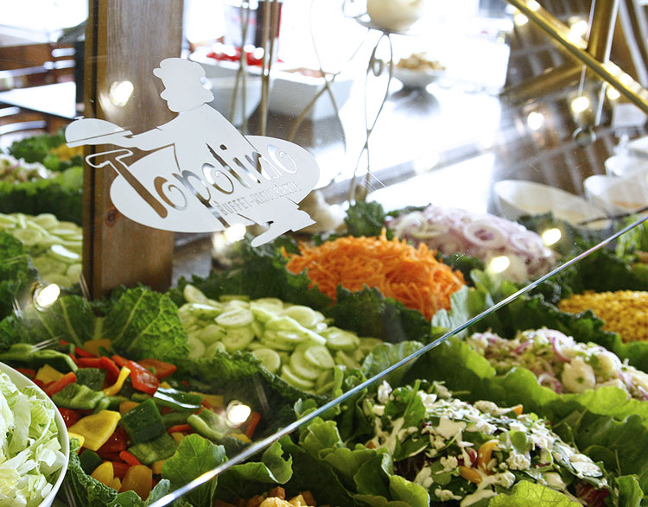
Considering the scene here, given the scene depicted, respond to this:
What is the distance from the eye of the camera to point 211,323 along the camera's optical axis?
107cm

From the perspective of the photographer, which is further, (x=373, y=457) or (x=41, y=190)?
(x=41, y=190)

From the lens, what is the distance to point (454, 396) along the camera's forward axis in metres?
1.29

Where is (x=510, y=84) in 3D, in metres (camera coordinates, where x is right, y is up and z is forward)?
(0.48, 0.44, 1.74)

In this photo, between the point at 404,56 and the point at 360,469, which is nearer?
the point at 360,469

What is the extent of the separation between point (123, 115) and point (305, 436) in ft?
1.78

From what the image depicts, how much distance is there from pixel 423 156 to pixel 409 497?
0.61 metres

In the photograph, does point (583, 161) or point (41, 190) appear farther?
point (583, 161)

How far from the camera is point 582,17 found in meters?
2.02

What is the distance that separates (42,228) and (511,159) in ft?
3.25

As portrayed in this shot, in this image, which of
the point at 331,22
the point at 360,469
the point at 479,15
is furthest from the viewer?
the point at 479,15

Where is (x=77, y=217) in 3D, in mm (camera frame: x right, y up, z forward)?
(-449, 66, 1227)

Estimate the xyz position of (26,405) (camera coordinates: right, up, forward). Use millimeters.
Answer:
(-318, -162, 718)

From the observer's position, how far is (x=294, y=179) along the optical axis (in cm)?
95

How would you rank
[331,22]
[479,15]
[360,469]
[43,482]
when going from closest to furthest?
1. [43,482]
2. [360,469]
3. [331,22]
4. [479,15]

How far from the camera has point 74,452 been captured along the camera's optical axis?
2.64 feet

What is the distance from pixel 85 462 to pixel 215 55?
2.05ft

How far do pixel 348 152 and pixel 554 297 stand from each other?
0.93m

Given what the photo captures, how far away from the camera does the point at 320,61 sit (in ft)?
3.89

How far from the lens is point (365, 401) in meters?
1.16

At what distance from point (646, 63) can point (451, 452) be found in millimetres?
2733

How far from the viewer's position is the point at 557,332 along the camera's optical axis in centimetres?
153

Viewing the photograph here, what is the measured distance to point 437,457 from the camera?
1061 millimetres
